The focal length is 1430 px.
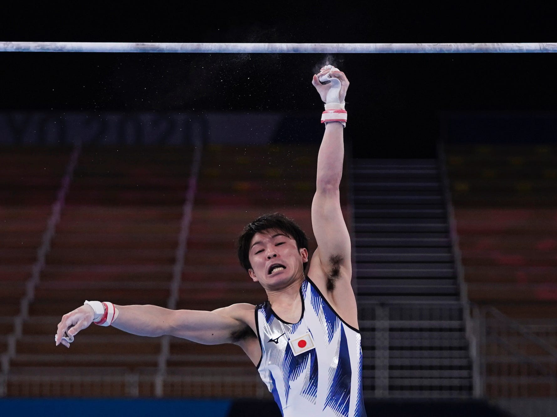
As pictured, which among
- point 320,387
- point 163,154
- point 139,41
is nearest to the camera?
point 320,387

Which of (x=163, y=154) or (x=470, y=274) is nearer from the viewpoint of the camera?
(x=470, y=274)

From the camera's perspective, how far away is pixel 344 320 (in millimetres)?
6906

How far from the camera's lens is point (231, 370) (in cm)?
1652

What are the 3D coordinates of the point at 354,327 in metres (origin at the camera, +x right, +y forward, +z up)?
(0.37, 6.91, -0.58)

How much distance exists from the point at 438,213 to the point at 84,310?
653 inches

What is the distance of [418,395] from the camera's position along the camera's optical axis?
14.4 meters

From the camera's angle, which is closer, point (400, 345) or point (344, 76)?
point (344, 76)

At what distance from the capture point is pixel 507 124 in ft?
75.9

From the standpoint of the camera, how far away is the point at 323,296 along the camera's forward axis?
274 inches

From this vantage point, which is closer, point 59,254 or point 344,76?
point 344,76

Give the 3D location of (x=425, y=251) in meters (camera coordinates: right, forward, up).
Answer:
(2.24, 21.73, -0.65)

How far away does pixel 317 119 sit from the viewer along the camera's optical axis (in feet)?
69.7

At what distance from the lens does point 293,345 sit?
680cm

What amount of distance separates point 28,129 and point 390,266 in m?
6.11

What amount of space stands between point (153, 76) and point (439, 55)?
3.88 meters

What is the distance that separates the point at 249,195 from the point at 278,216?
1625 cm

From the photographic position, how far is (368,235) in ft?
72.5

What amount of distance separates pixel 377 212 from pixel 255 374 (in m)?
7.23

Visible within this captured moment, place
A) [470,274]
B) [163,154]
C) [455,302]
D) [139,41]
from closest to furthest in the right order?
1. [455,302]
2. [139,41]
3. [470,274]
4. [163,154]

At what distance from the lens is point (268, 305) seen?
726cm

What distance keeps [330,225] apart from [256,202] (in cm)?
1679

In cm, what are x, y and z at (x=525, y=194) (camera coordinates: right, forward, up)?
(416, 2406, 23)
